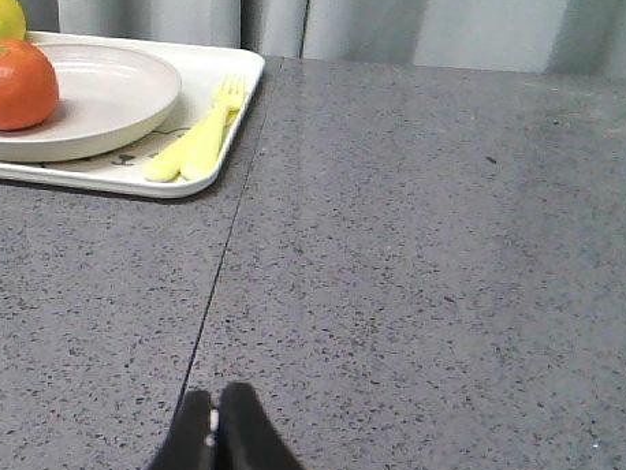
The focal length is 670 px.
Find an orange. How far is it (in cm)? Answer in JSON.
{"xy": [7, 79], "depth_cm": 47.0}
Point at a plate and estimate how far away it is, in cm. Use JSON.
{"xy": [119, 92], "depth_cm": 56.9}
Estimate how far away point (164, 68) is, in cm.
56.2
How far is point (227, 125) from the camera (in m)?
0.518
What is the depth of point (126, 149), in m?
0.494
